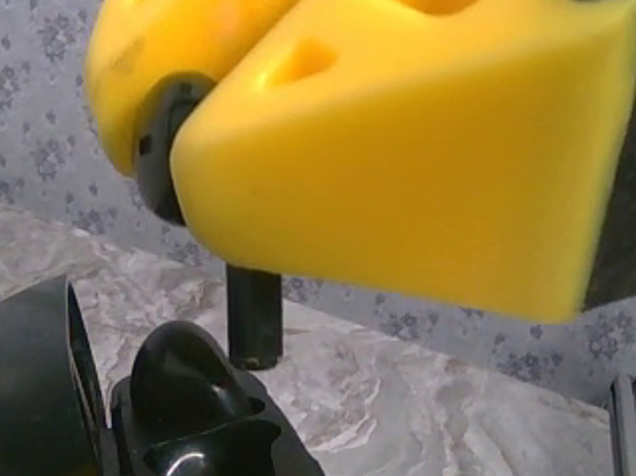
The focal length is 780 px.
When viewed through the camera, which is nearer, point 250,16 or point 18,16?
point 250,16

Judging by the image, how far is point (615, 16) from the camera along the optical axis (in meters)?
0.06

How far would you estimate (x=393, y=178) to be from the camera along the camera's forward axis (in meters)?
0.07

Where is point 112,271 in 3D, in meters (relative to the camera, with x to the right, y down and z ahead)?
(-0.189, 0.031, 0.701)

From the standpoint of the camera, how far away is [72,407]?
0.07 meters

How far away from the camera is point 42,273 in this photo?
0.67 metres

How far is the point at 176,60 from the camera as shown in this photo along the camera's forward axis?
8.7 cm

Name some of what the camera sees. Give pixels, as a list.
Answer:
- black earbud (252, 313)

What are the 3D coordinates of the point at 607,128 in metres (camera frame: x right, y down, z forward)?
(0.022, -0.008, 0.064)

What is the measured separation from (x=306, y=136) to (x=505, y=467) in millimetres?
559

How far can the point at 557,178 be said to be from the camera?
6.6 centimetres

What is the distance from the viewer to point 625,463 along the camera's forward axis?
61.7 centimetres

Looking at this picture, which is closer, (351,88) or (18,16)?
(351,88)

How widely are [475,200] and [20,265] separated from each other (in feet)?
2.17

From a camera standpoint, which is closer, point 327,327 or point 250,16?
point 250,16

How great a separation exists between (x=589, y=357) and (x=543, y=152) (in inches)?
28.61

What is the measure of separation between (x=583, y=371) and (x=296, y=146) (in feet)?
2.42

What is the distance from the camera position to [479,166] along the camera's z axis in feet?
0.22
